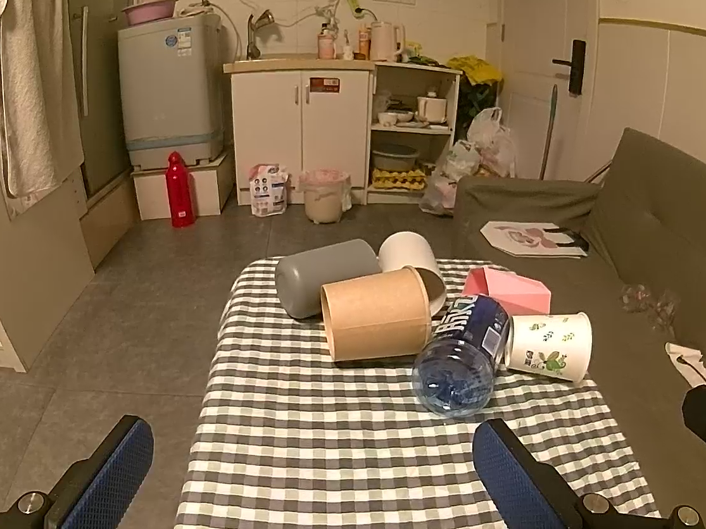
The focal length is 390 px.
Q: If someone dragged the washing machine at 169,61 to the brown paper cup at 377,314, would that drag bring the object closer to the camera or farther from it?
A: Closer
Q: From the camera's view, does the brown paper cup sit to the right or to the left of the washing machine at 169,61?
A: Right
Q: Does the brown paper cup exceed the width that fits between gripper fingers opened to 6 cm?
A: Yes
